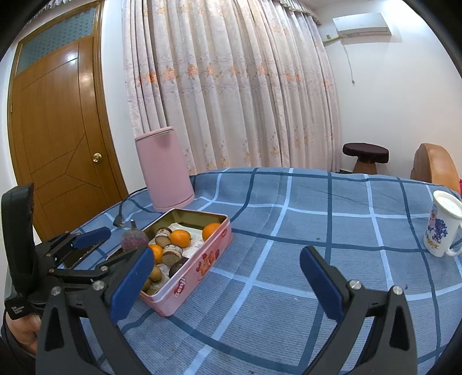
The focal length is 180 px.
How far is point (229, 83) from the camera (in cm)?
112.5
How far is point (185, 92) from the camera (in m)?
1.01
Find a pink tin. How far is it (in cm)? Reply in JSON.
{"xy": [167, 300], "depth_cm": 18.6}
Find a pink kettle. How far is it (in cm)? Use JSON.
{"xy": [164, 168], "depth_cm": 44.8}
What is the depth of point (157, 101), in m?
0.92
